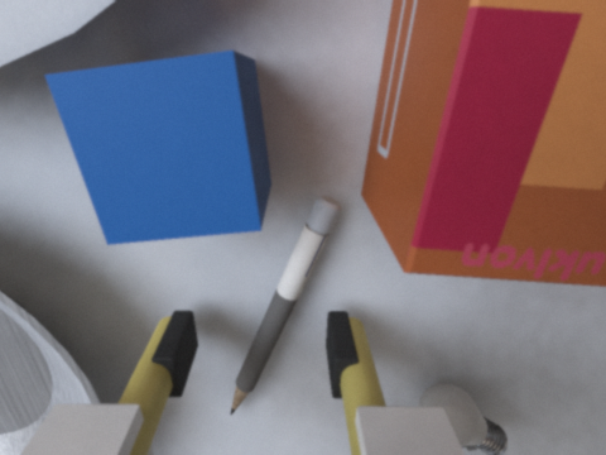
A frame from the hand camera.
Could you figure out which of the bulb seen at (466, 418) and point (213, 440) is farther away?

point (213, 440)

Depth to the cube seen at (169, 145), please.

roughly 6.3 cm

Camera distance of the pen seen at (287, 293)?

roughly 11.0 cm

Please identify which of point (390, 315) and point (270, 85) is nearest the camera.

point (270, 85)

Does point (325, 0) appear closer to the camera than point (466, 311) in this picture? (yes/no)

yes

